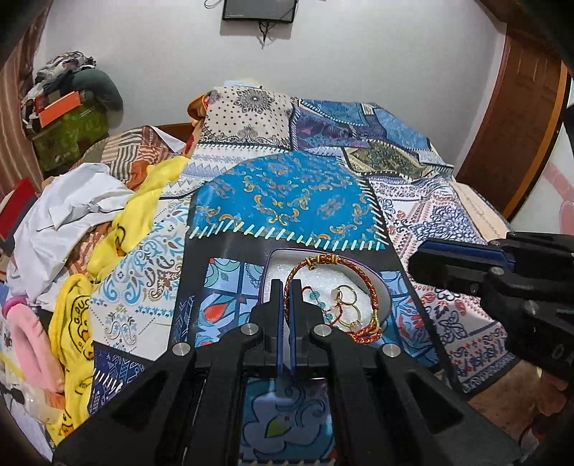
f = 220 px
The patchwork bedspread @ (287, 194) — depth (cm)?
26.2 cm.
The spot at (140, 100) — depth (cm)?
100.7 cm.
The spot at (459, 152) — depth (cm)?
162.7 cm.
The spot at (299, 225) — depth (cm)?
23.0 cm.
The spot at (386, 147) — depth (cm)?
46.7 cm.
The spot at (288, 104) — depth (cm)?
54.3 cm.
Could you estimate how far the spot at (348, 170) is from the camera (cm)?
36.2 cm.
